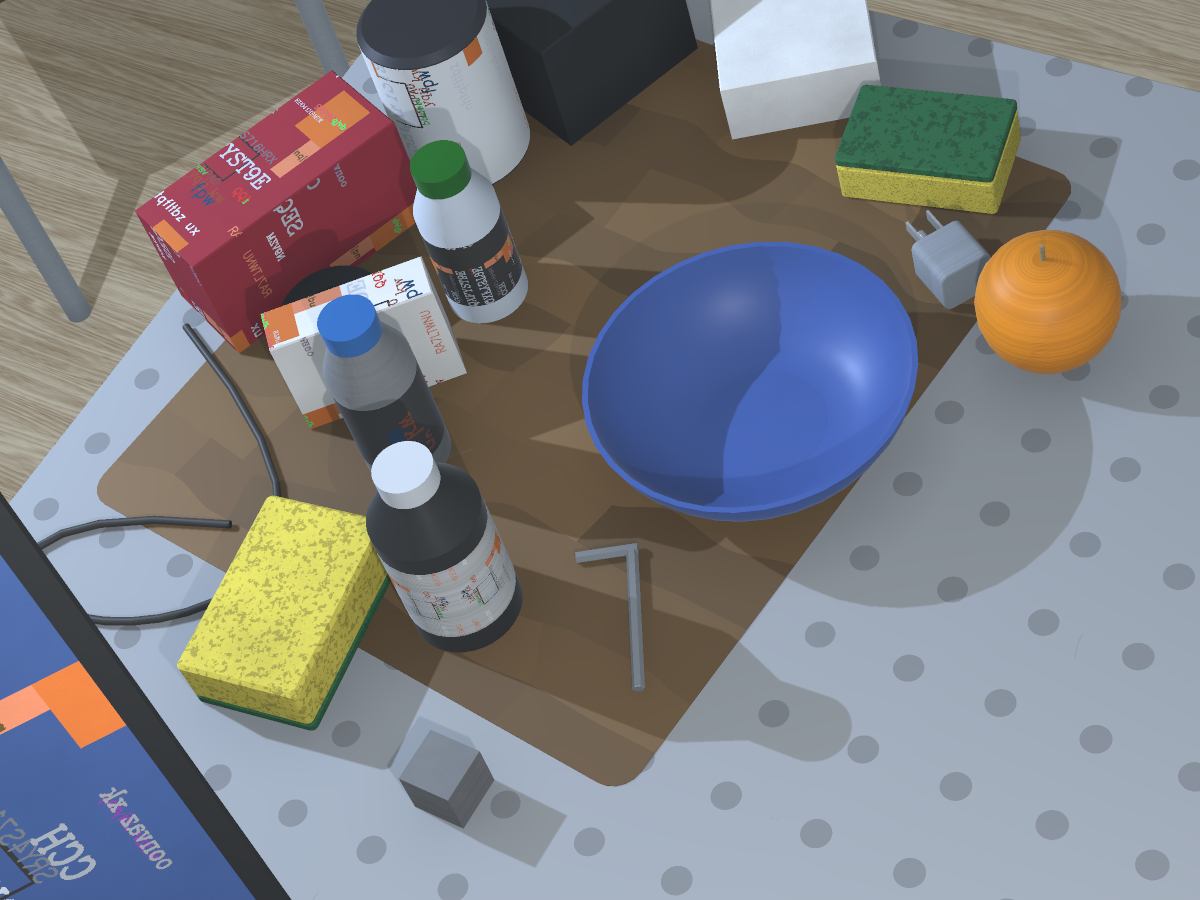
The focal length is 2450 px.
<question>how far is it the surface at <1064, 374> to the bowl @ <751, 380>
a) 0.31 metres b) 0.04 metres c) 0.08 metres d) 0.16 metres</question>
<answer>d) 0.16 metres</answer>
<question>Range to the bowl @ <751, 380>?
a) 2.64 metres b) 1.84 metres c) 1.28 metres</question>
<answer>c) 1.28 metres</answer>
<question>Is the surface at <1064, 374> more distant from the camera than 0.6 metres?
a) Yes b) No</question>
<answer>a) Yes</answer>
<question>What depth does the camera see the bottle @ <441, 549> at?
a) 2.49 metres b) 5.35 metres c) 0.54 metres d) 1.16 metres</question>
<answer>d) 1.16 metres</answer>
